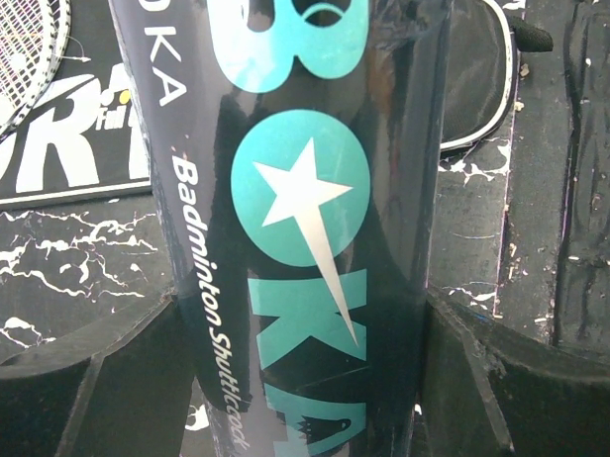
(1) Pick the nearer of pixel column 103, row 86 and pixel column 546, row 317.
Solution: pixel column 546, row 317
(2) Between pixel column 283, row 228 and pixel column 527, row 25, what's the distance?
Solution: 27.2 centimeters
(3) Going by depth from the camera, is pixel column 13, row 149 the nearer one relative to pixel column 283, row 228? True or false?
Solution: false
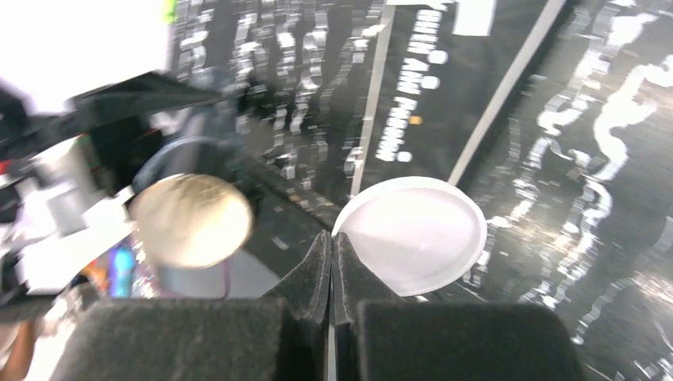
(4) Pick the nearer of pixel column 559, row 85 and pixel column 328, row 205.
Solution: pixel column 559, row 85
(5) Between pixel column 55, row 276 and pixel column 632, row 131, what's the distance?
Solution: 69.2 centimeters
(6) Going by depth from the camera, is pixel column 55, row 276 the nearer one relative to pixel column 632, row 131? True or false?
Solution: false
